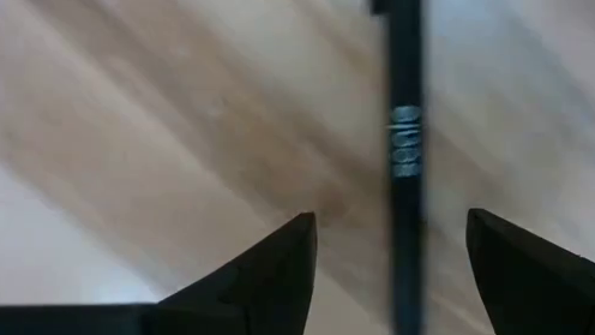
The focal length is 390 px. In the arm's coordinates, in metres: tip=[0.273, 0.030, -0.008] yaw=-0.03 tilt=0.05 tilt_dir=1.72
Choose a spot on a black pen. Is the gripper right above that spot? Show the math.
Black pen: at (404, 144)
Where the gripper would land: (389, 225)
Offset right in the image: about 0.003 m
Offset up in the image: about 0.024 m
Image right, in the arm's axes = (cos(yaw), sin(yaw)) = (cos(-0.03), sin(-0.03)) = (1.000, -0.030)
Image up, in the arm's axes = (-sin(yaw), cos(yaw)) = (0.030, 1.000)
Move = offset right * image right + offset up * image up = 0.003 * (1.000, -0.030) + 0.024 * (0.030, 1.000) = (0.004, 0.024) m
New position = tip + move = (0.273, 0.030) + (0.004, 0.024) = (0.277, 0.054) m
Length of the move = sqrt(0.004^2 + 0.024^2) = 0.024 m
Lined up (within 0.02 m)? 0.024 >= 0.02, so no
